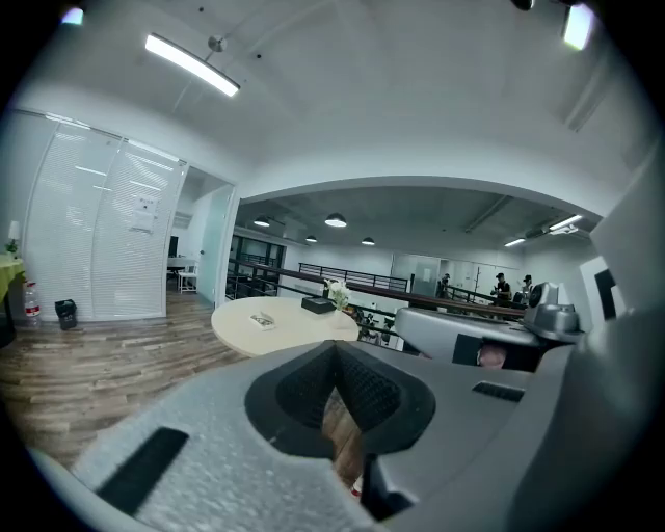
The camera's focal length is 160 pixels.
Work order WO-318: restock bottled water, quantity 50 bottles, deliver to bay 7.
What is the depth value of the table near (x=281, y=324)? (Unit: feet) Just the number.
Answer: 2.9
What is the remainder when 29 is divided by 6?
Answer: The remainder is 5.
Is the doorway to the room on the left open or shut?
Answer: Open
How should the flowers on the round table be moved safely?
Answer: Hold their container steadily at its base and keep it upright so the flowers aren't crushed.
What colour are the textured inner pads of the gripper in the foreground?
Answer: Black
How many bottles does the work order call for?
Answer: 50 bottles
